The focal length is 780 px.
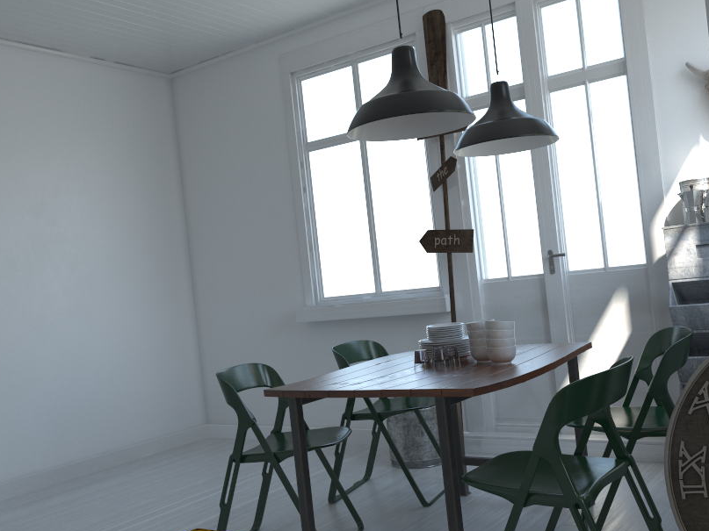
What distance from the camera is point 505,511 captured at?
4.44 meters

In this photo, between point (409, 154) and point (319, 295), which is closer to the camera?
point (409, 154)

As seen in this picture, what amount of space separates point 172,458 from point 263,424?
921mm

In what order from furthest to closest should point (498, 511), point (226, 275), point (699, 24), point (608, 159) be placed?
point (226, 275)
point (608, 159)
point (699, 24)
point (498, 511)

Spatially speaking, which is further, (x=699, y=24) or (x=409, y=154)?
(x=409, y=154)

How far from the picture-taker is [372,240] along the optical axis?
6.61 metres

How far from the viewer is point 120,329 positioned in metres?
7.00

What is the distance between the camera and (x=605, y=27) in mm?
5491

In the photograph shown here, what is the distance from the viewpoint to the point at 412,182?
6.39 metres

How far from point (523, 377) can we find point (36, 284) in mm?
4496

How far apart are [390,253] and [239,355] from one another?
1.95 m

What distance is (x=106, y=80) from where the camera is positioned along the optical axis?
282 inches

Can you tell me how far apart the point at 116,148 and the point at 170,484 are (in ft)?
10.4

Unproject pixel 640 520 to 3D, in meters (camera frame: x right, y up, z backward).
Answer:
(1.48, -1.33, -4.07)

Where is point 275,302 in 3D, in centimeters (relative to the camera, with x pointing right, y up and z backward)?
(-73, -34, -718)

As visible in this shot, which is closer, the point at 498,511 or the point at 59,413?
the point at 498,511

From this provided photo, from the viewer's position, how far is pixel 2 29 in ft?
20.0

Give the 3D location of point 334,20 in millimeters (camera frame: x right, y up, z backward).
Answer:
(-175, 2087, -6683)

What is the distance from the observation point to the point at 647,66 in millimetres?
5271

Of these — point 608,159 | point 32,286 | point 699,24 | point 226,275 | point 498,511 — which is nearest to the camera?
point 498,511

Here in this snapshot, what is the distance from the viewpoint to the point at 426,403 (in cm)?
492

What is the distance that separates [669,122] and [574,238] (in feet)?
3.27

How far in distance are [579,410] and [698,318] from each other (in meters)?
2.20
